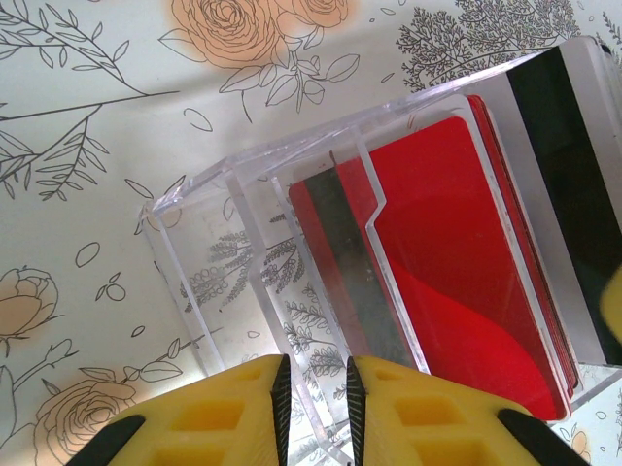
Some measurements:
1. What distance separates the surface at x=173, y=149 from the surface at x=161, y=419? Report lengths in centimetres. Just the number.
8.8
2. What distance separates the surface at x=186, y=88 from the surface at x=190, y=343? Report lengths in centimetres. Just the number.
8.5
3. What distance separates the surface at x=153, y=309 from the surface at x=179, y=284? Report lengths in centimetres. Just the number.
1.1
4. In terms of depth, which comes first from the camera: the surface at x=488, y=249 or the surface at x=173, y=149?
surface at x=488, y=249
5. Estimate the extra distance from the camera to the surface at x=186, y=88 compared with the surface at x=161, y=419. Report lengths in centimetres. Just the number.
6.6
